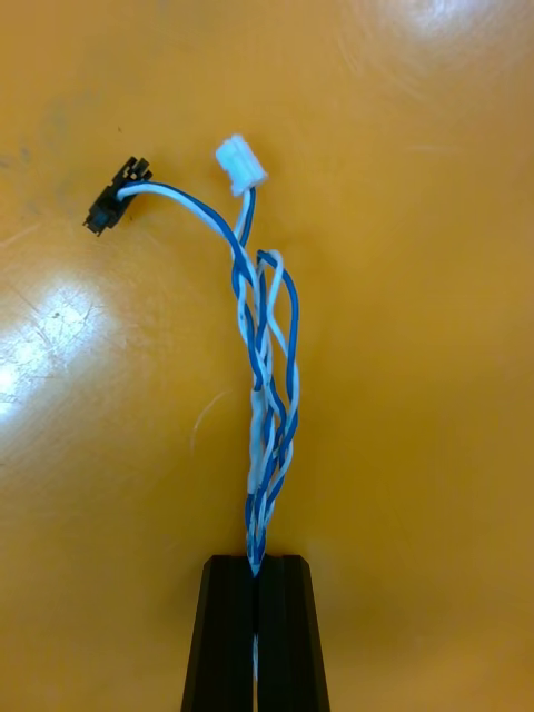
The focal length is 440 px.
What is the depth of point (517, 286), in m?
0.081
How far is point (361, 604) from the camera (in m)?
0.103
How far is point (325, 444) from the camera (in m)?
0.092
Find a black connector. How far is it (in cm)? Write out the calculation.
Position in the image: (106, 208)
Endpoints: (92, 230), (144, 160)
Size in pixels = √((144 − 92)² + (230 − 160)²) = 87 px
Real size ≈ 1.4 cm
Depth = focal length × real size ÷ size in pixels = 440 × 1.4 ÷ 87 = 7.1 cm
